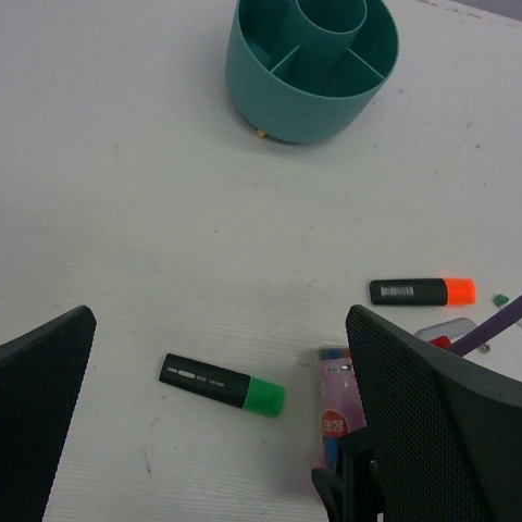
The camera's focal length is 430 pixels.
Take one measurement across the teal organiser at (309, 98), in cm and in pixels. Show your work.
Physical size ≈ 14.9 cm
Edges: (225, 72), (390, 72)
Size in the image = 390 - 225 = 165 px
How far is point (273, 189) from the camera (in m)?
0.42
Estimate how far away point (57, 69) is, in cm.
41.3
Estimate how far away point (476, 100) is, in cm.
49.9
